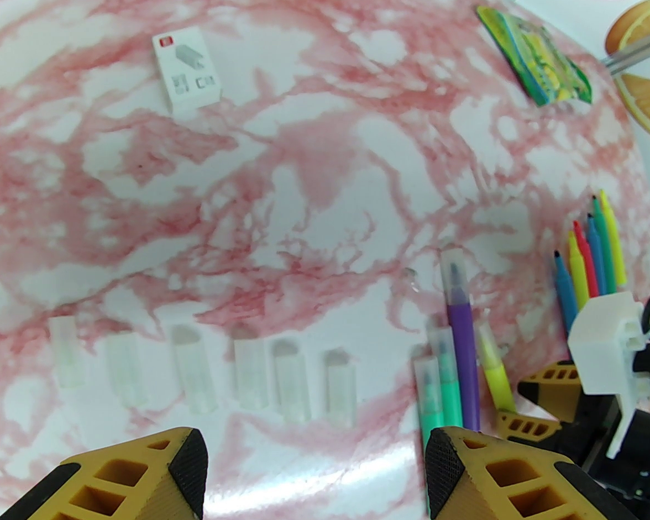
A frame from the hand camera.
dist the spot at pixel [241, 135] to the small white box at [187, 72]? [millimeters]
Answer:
~51mm
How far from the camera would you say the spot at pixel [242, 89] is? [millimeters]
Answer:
~207mm
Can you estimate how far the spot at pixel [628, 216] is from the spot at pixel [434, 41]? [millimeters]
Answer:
~380mm
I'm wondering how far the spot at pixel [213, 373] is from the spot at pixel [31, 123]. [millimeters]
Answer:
~185mm
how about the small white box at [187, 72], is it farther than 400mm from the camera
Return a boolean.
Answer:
False
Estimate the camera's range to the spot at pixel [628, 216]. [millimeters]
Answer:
~392mm
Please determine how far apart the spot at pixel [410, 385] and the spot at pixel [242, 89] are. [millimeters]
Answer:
~210mm
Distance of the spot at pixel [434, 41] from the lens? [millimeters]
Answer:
~278mm
